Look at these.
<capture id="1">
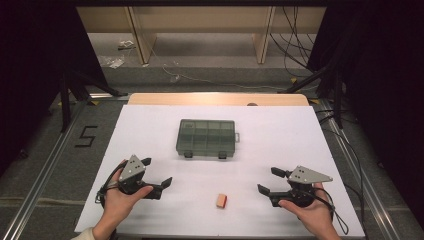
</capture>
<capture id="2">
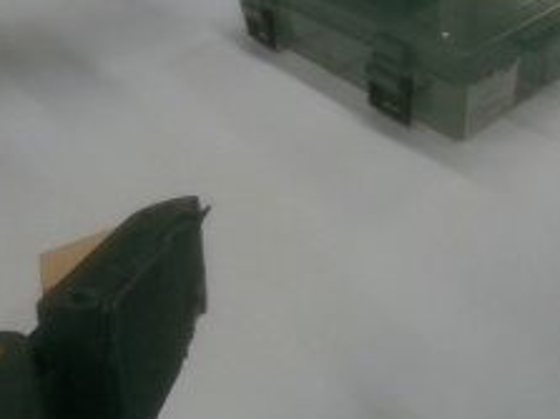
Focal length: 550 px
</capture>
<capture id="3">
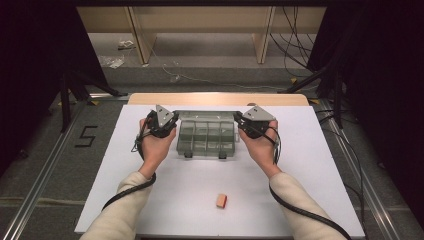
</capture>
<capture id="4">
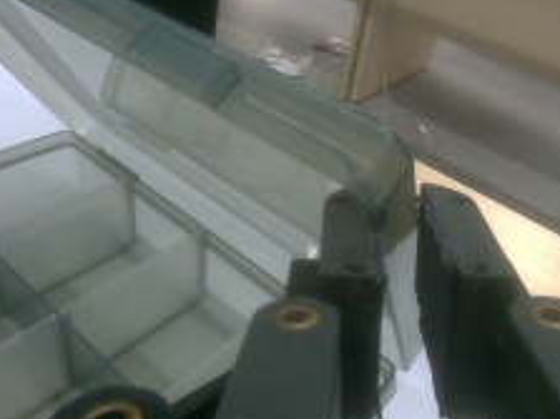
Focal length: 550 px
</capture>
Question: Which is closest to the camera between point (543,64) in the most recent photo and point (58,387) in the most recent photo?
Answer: point (58,387) in the most recent photo

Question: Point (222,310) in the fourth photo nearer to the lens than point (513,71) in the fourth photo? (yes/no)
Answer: yes

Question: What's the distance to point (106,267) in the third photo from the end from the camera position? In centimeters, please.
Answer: ~7.6 centimetres

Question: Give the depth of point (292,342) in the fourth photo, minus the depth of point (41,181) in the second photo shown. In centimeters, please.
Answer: -21.0 centimetres

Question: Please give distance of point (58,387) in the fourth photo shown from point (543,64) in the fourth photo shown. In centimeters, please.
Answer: ~152.1 centimetres

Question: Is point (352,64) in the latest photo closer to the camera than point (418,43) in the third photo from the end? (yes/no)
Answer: no

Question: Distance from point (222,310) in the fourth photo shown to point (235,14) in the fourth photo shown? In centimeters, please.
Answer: ~224.8 centimetres

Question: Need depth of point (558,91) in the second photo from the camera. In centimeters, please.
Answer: ~26.5 centimetres

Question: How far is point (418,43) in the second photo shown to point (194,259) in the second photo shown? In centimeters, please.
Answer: ~17.6 centimetres

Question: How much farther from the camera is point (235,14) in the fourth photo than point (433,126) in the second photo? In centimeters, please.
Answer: 206.4 centimetres

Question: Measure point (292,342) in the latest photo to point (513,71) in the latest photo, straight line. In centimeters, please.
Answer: ~254.5 centimetres

